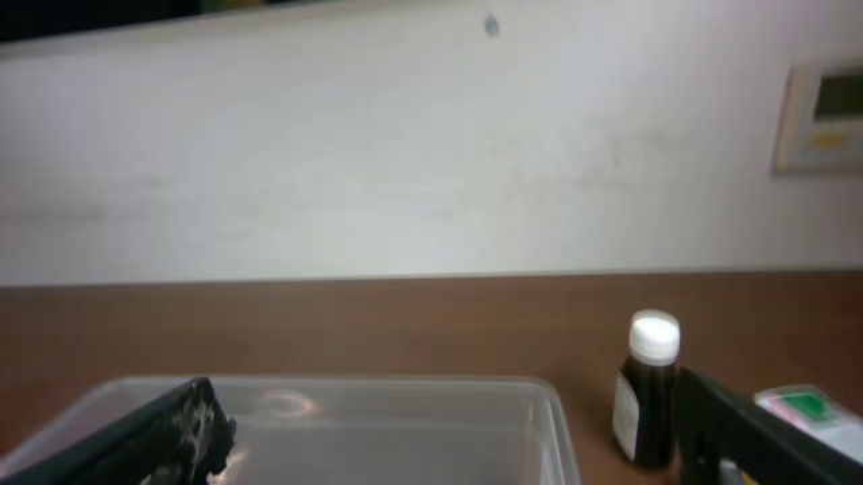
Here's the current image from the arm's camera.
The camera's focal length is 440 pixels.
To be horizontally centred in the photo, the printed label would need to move left.
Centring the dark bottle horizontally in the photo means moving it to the left.
